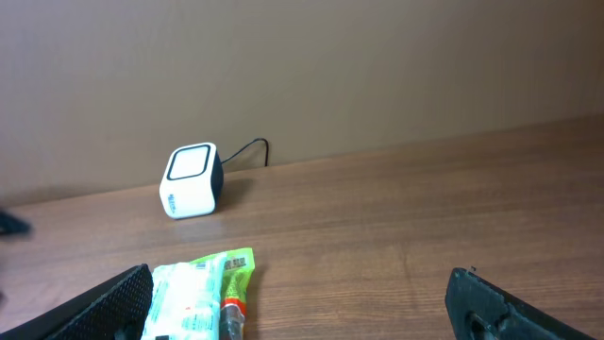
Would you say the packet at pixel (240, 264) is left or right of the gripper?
Left, as far as I can tell.

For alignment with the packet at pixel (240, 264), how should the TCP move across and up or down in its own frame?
The gripper should go 2.7in left and 6.8in down.

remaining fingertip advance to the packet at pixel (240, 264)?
I'd say 7.8in.

